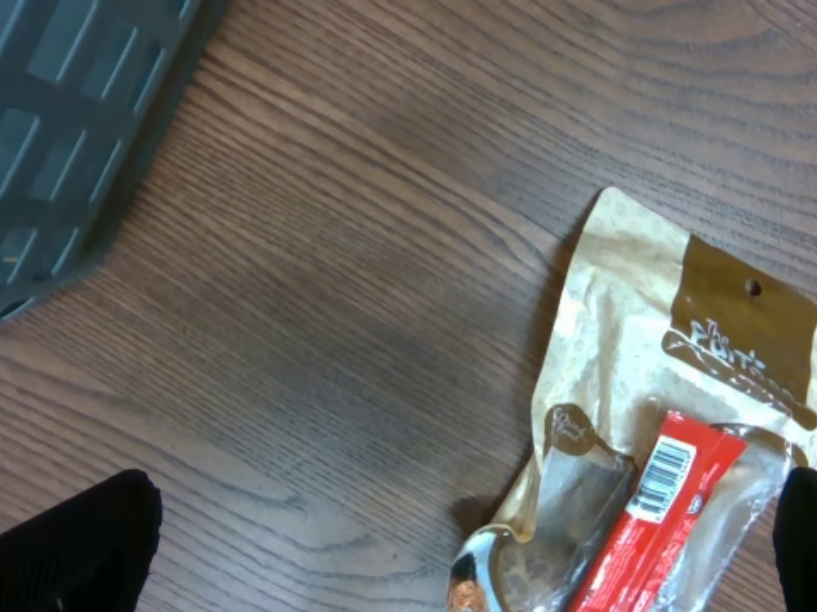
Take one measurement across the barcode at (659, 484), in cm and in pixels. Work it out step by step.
True size ≈ 3.3 cm
Endpoints: (644, 519), (680, 440)
Size in pixels = sqrt((680 - 644)^2 + (519 - 440)^2) = 87 px
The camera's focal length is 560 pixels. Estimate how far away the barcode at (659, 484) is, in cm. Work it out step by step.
Distance = focal length * true size / size in pixels = 560 * 3.3 / 87 = 21.2 cm
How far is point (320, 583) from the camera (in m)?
0.263
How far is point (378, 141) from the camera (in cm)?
24.2
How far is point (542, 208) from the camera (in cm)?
24.3
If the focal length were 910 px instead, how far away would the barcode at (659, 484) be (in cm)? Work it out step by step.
Distance = focal length * true size / size in pixels = 910 * 3.3 / 87 = 34.5 cm
